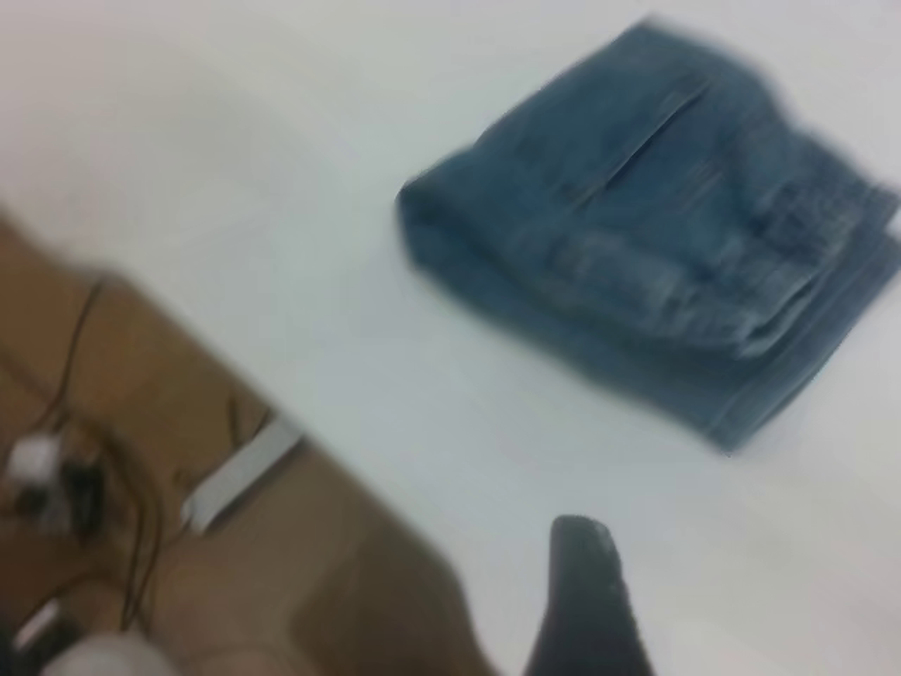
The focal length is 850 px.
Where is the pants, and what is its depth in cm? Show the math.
Location: (662, 238)
Edges: (511, 110), (826, 361)
Apparent size = √((826 - 511)² + (361 - 110)²) = 403 px
Physical size ≈ 27.1 cm
Depth = focal length · physical size / apparent size = 850 · 27.1 / 403 = 57.2 cm
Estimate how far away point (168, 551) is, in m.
1.205
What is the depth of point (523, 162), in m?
0.584
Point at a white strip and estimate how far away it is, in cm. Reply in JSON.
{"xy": [241, 472], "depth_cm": 125.3}
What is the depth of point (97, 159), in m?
0.646
